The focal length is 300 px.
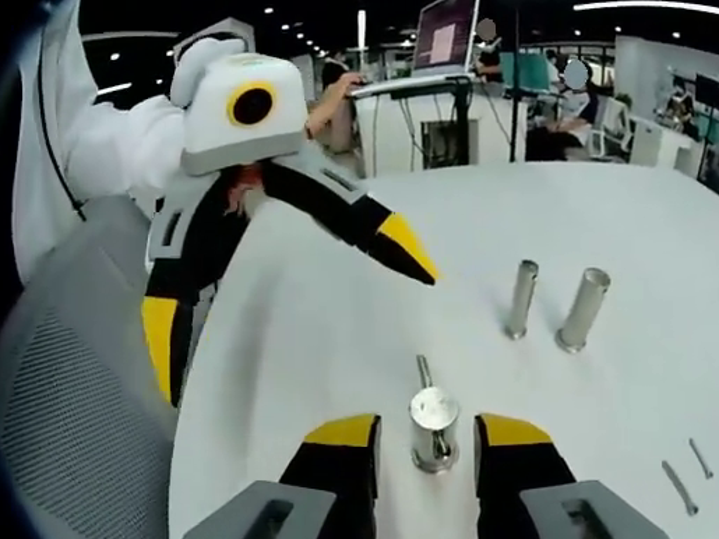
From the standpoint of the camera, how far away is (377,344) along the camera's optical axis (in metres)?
0.22

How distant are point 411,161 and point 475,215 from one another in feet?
5.52

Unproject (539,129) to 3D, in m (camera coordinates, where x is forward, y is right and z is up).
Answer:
(1.771, 1.308, 1.107)

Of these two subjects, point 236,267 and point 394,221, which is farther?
point 236,267

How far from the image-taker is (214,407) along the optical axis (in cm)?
19.3

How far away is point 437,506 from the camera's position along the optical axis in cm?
11.5

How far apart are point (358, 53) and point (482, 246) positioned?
5.45 metres

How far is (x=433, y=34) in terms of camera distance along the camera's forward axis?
595 mm

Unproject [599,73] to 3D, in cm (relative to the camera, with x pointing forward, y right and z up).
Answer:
(307.9, 399.7, 368.6)

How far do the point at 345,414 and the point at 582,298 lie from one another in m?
0.17

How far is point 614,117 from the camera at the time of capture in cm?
184.9

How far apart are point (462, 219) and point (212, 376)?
320mm

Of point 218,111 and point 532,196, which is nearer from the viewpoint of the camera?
point 218,111

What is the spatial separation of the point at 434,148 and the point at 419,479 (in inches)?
102.69

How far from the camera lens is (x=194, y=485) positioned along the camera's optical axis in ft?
0.46

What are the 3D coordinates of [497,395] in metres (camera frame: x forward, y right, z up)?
(0.160, 0.085, -0.080)

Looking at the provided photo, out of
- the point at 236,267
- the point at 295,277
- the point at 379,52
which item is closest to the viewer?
the point at 295,277

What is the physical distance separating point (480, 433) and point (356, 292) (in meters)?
0.19

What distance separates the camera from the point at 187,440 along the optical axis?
17.0cm

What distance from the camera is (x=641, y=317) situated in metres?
0.17

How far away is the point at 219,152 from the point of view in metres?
0.15

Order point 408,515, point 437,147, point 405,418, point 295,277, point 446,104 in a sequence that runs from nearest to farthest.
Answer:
point 408,515 → point 405,418 → point 295,277 → point 446,104 → point 437,147
